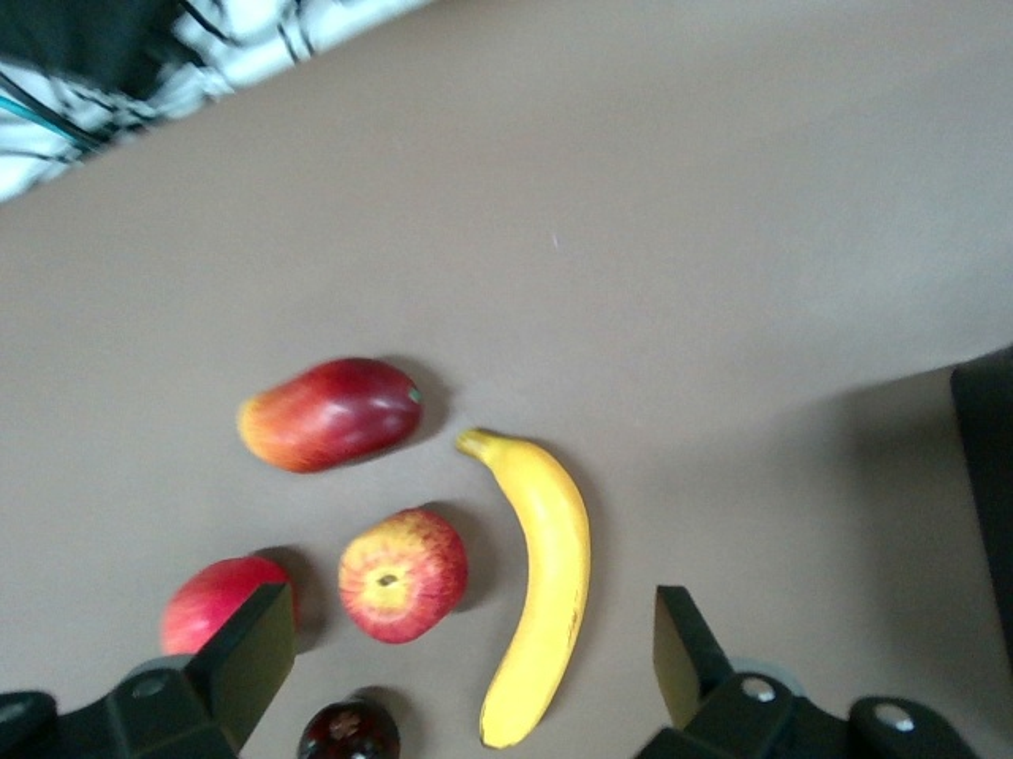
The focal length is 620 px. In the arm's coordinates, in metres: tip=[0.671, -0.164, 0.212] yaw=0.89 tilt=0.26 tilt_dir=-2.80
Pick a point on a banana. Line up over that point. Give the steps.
Banana: pixel (546, 502)
Where the gripper would land: (567, 509)
Offset right in the image ≈ -0.011 m
Offset up in the image ≈ 0.004 m
Image right, in the arm's axes = (cos(yaw), sin(yaw)) = (cos(0.89), sin(0.89)) = (0.629, 0.777)
Image up, in the arm's axes = (-sin(yaw), cos(yaw)) = (-0.777, 0.629)
Move = offset right × image right + offset up × image up = -0.011 × (0.629, 0.777) + 0.004 × (-0.777, 0.629) = (-0.010, -0.006) m
New position = tip + move = (0.671, -0.164) + (-0.010, -0.006) = (0.661, -0.170) m
Length of the move = √((-0.010)² + (-0.006)²) = 0.012 m
Lined up before moving (within 0.02 m)? 0.012 < 0.02, so yes
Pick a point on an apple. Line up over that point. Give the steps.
Apple: pixel (402, 573)
Where the gripper would land: (567, 509)
Offset right in the image ≈ -0.089 m
Offset up in the image ≈ -0.032 m
Image right, in the arm's axes = (cos(yaw), sin(yaw)) = (cos(0.89), sin(0.89)) = (0.629, 0.777)
Image up, in the arm's axes = (-sin(yaw), cos(yaw)) = (-0.777, 0.629)
Move = offset right × image right + offset up × image up = -0.089 × (0.629, 0.777) + (-0.032) × (-0.777, 0.629) = (-0.031, -0.089) m
New position = tip + move = (0.671, -0.164) + (-0.031, -0.089) = (0.640, -0.253) m
Length of the move = √((-0.031)² + (-0.089)²) = 0.094 m
Lined up before moving (within 0.02 m)? 0.094 ≥ 0.02, so no
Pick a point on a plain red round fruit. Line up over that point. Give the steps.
Plain red round fruit: pixel (216, 592)
Where the gripper would land: (567, 509)
Offset right in the image ≈ -0.211 m
Offset up in the image ≈ -0.049 m
Image right, in the arm's axes = (cos(yaw), sin(yaw)) = (cos(0.89), sin(0.89)) = (0.629, 0.777)
Image up, in the arm's axes = (-sin(yaw), cos(yaw)) = (-0.777, 0.629)
Move = offset right × image right + offset up × image up = -0.211 × (0.629, 0.777) + (-0.049) × (-0.777, 0.629) = (-0.095, -0.195) m
New position = tip + move = (0.671, -0.164) + (-0.095, -0.195) = (0.576, -0.359) m
Length of the move = √((-0.095)² + (-0.195)²) = 0.217 m
Lined up before moving (within 0.02 m)? 0.217 ≥ 0.02, so no
